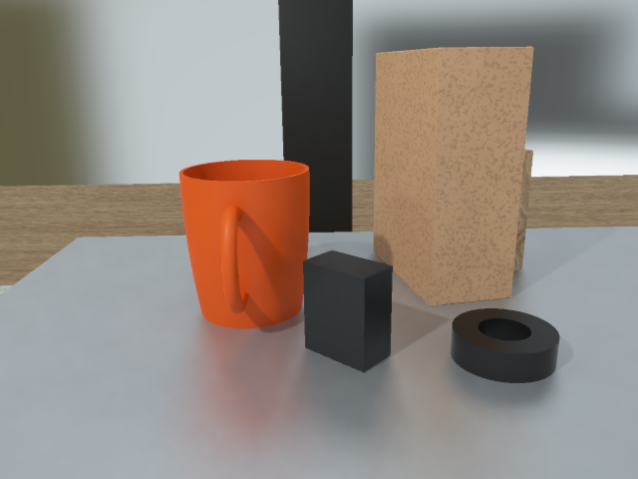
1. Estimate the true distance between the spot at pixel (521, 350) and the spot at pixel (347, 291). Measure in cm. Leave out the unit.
10.6
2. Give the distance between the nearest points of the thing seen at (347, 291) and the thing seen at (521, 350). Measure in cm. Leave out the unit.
3.9
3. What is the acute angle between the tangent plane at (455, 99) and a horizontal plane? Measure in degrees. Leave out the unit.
90
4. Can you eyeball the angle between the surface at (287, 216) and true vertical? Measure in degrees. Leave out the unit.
1
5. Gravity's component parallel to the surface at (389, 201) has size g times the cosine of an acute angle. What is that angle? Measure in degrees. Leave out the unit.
0
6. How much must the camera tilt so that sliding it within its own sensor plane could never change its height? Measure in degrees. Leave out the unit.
73
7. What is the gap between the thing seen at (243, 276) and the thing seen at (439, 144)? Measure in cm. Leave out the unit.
8.6
